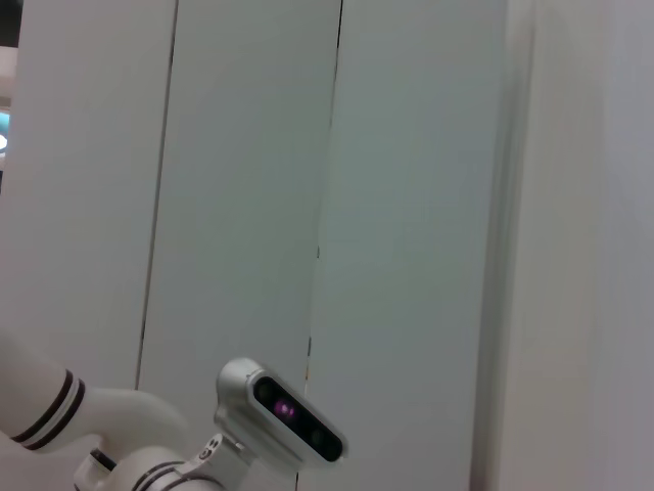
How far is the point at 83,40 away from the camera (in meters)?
1.52

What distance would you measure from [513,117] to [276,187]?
1.831 ft

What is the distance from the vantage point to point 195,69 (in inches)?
59.36

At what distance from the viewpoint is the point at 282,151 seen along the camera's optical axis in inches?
58.26

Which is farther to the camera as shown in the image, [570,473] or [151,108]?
[151,108]

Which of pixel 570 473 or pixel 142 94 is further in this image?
pixel 142 94

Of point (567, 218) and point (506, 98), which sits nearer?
point (567, 218)

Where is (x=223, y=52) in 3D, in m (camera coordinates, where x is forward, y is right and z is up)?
(1.503, -0.267, 0.470)

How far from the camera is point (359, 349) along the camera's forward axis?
1.40 metres

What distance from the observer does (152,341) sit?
152.1 centimetres

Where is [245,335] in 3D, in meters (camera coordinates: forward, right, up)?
(1.478, -0.211, -0.210)

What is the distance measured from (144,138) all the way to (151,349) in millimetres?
515

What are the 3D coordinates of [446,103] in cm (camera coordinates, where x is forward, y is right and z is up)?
(138.9, 25.1, 32.1)

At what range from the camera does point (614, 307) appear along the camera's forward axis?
797 millimetres

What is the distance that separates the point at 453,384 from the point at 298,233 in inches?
19.30

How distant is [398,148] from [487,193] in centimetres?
22.5

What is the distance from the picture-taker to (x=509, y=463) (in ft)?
3.85

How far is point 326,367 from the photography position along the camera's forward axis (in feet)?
4.63

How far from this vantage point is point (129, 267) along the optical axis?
1.52 meters

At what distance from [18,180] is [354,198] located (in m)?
0.82

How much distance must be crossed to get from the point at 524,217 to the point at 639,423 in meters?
0.54
